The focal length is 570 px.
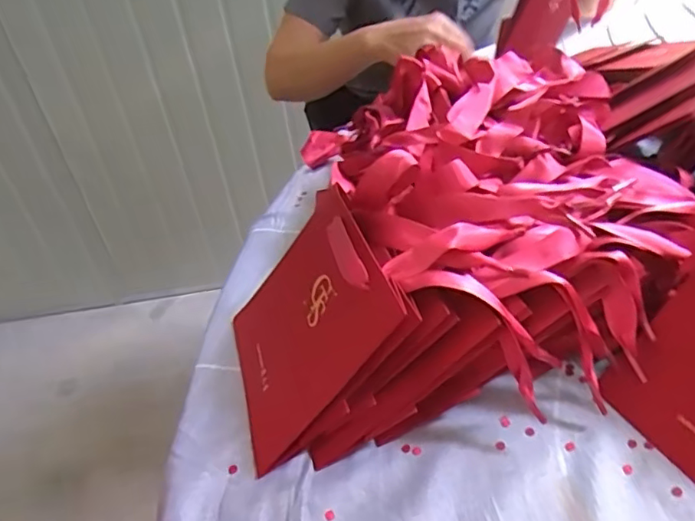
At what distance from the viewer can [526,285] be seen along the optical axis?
0.32 m

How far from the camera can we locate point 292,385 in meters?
0.35

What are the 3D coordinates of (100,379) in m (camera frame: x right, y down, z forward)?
(-0.697, 0.337, 1.616)

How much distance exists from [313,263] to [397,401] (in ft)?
0.35

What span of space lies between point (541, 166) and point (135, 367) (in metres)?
1.44

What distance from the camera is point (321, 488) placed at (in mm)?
322

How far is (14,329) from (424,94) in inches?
72.65

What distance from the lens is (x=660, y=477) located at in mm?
306

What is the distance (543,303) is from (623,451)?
0.315 feet

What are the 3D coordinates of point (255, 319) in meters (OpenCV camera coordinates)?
(-0.067, 0.043, 0.416)

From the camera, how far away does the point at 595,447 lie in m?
0.33

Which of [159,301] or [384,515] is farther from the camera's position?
[159,301]

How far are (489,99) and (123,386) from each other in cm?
142.7

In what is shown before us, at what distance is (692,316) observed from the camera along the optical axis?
32.9cm

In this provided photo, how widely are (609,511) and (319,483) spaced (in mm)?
156

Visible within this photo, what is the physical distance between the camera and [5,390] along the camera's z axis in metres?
1.67

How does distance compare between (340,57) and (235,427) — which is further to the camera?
(340,57)

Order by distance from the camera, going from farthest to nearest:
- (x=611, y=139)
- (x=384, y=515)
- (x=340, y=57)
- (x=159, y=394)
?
(x=159, y=394) → (x=340, y=57) → (x=611, y=139) → (x=384, y=515)

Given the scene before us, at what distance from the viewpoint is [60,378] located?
5.391ft

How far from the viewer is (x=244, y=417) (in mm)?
371

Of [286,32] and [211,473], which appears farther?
[286,32]

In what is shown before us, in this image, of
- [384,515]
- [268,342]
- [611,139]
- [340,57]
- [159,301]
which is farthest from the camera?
[159,301]

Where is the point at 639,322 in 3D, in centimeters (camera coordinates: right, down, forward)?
(17.2, 3.6, 33.3)
